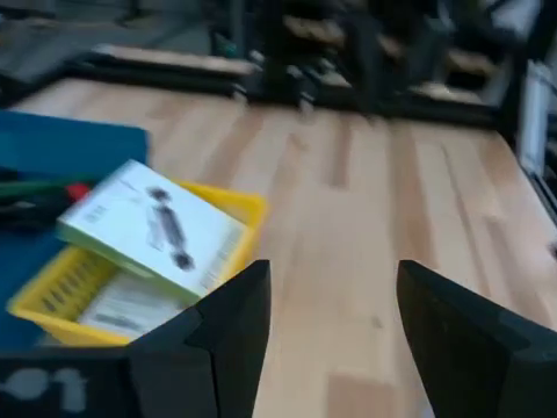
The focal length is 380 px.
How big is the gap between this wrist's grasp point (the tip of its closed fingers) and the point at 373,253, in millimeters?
252

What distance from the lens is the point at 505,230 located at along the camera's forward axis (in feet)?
1.248

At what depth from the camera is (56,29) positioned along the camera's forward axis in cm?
329.4

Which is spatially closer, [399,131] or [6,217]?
[6,217]

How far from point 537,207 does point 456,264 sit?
162mm

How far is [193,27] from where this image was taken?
3.613 metres

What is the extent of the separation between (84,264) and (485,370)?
0.867 feet

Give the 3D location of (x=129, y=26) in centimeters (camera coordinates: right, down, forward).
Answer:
(-135.3, -166.9, 351.8)

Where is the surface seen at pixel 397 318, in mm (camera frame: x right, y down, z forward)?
(95, 87, 292)

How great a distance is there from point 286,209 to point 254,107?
10.23 inches

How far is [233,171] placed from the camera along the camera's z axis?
45.2 centimetres

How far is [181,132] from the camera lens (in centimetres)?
51.9

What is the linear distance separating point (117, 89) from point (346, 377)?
1.862 feet

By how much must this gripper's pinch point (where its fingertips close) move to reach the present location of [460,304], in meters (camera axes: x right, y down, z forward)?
(0.019, -0.001, -0.036)

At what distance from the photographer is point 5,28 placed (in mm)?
3223

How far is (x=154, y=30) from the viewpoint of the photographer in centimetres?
347.8

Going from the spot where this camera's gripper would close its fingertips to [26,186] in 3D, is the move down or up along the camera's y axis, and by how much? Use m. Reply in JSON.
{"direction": "up", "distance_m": 0.041}

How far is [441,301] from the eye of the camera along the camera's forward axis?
76 millimetres

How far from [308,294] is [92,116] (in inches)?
16.62

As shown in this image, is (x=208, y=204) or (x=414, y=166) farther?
(x=414, y=166)

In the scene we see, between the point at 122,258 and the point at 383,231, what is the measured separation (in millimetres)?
241

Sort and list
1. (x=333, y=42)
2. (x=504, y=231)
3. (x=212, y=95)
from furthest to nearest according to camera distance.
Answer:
(x=212, y=95), (x=504, y=231), (x=333, y=42)

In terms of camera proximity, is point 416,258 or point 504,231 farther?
point 504,231

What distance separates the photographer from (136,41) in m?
3.204

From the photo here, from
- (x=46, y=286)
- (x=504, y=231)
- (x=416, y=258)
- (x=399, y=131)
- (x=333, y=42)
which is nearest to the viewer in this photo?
(x=46, y=286)

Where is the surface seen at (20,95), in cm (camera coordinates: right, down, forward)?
(-37.2, -16.4, 56.6)

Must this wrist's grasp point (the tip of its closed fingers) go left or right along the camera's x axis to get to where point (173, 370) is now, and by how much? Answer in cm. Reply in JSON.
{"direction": "left", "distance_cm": 3.0}
